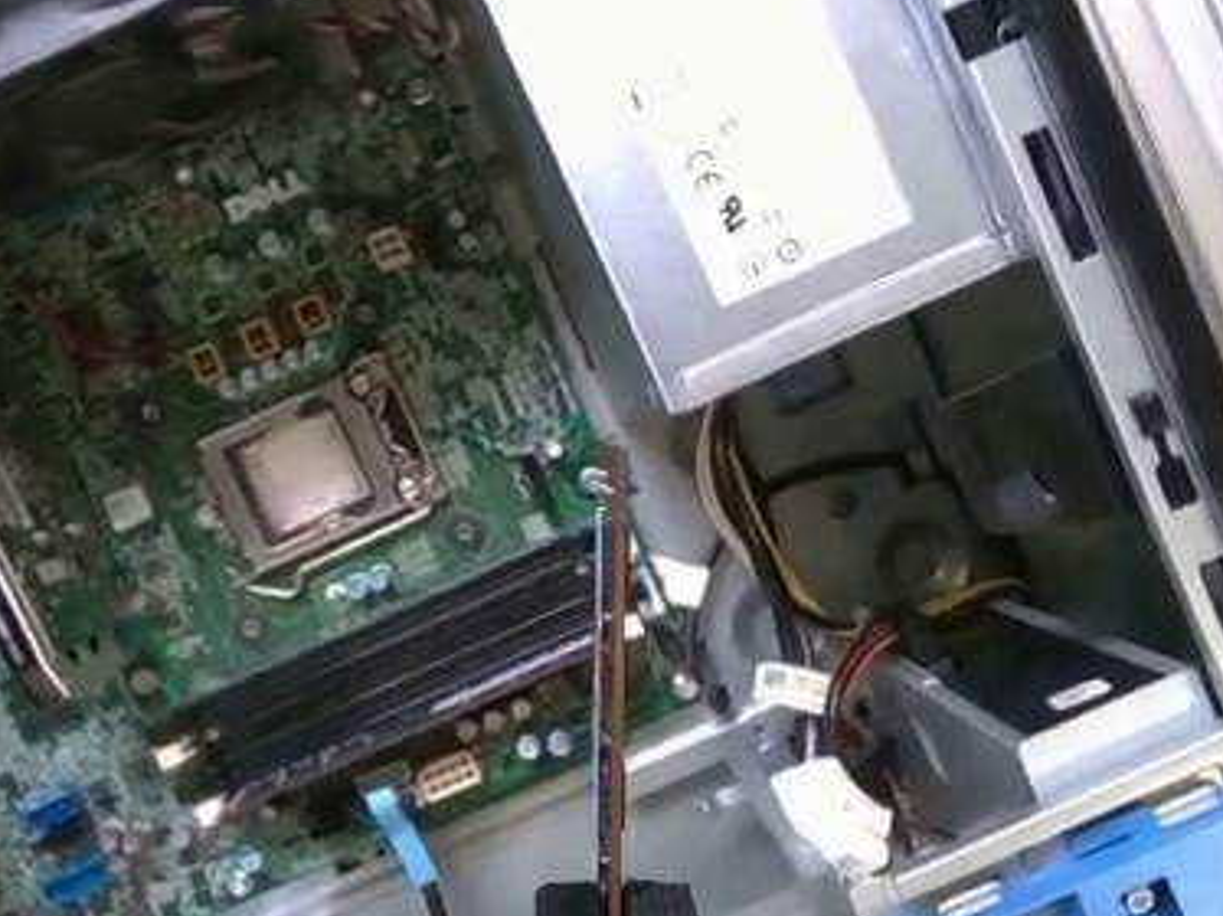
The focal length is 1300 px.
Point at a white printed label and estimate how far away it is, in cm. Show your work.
Pixel: (763, 145)
Endpoints: (645, 137), (839, 50)
Apparent size = sqrt((839 - 645)**2 + (137 - 50)**2) = 213 px
Real size ~ 4.2 cm
Depth = focal length * real size / apparent size = 1300 * 4.2 / 213 = 25.6 cm
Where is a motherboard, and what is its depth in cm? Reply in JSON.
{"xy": [191, 475], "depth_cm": 40.9}
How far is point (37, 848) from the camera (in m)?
0.417
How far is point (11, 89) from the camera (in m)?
0.270
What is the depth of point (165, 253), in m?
0.404
